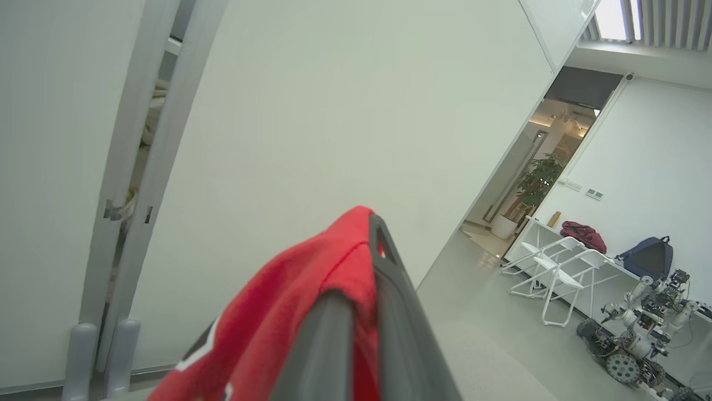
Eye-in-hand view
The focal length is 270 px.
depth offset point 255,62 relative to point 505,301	-200.1 cm.
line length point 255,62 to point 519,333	242.4 cm.
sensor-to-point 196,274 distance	59.0 cm.
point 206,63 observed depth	42.2 cm.
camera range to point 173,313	60.6 cm.
